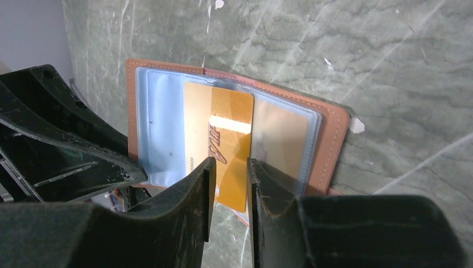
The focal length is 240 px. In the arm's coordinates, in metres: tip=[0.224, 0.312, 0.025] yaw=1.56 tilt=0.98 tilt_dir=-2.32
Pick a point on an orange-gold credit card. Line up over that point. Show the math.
Orange-gold credit card: at (220, 140)
Spot straight below the gripper: (253, 155)
Offset right in the picture ≈ -0.017 m
Offset up in the picture ≈ 0.009 m
Picture right, in the arm's axes = (cos(yaw), sin(yaw)) = (cos(1.56), sin(1.56)) = (0.011, 1.000)
Picture up, in the arm's axes = (-sin(yaw), cos(yaw)) = (-1.000, 0.011)
Move = offset right × picture right + offset up × picture up = -0.017 × (0.011, 1.000) + 0.009 × (-1.000, 0.011) = (-0.009, -0.017) m
New position = tip + move = (0.224, 0.312) + (-0.009, -0.017) = (0.215, 0.295) m
Length of the move = √((-0.009)² + (-0.017)²) = 0.019 m
Lined up before moving (within 0.02 m)? 0.019 < 0.02, so yes
